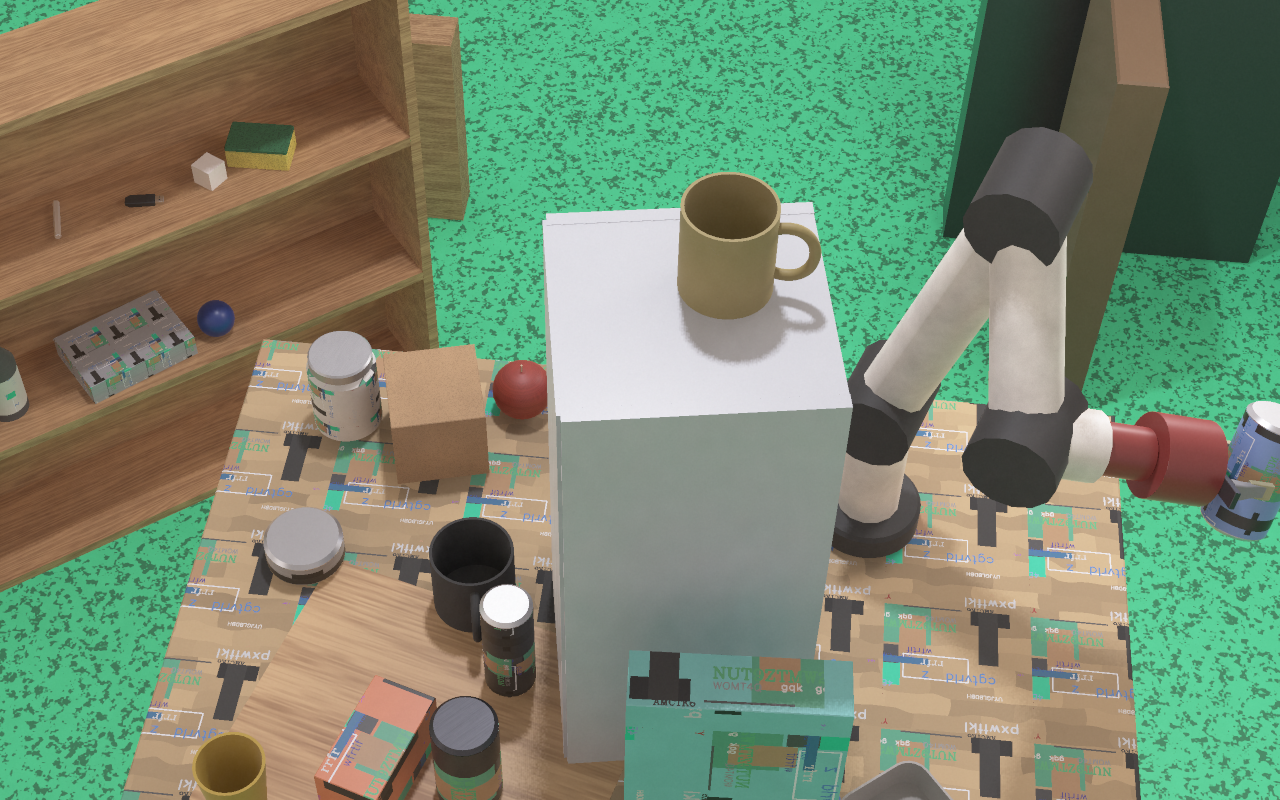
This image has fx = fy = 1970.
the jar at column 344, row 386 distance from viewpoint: 2.17 meters
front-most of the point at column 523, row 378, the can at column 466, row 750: The can at column 466, row 750
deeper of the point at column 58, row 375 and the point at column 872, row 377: The point at column 58, row 375
